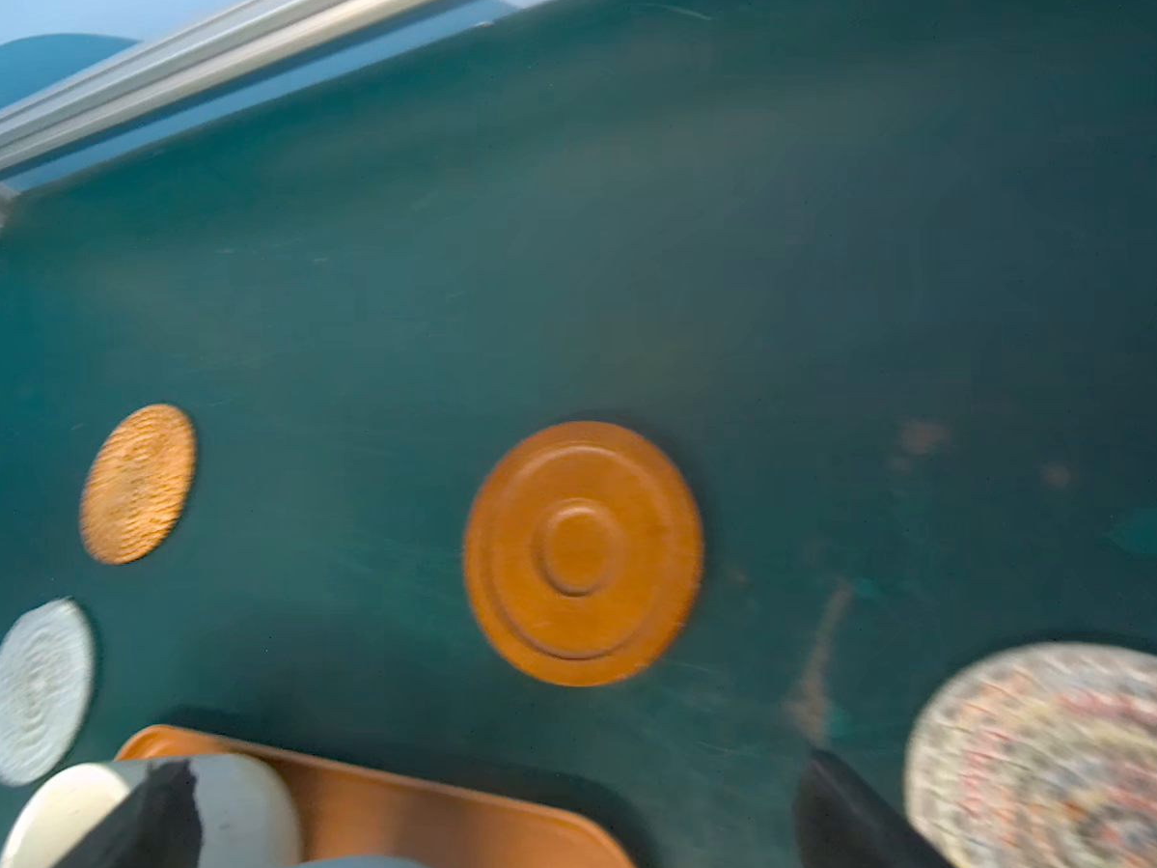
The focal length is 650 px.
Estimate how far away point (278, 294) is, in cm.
45.4
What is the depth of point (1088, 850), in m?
0.19
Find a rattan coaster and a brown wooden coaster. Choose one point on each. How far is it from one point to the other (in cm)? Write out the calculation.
Rattan coaster: pixel (1148, 820), depth ~ 18.9 cm
Brown wooden coaster: pixel (583, 534), depth ~ 29.3 cm
Difference across the image ~ 16.1 cm
Depth difference = 29.3 - 18.9 = 10.4 cm
Distance = sqrt(difference across the image**2 + depth difference**2) = sqrt(16.1**2 + 10.4**2) = 19.2 cm
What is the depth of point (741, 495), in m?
0.27
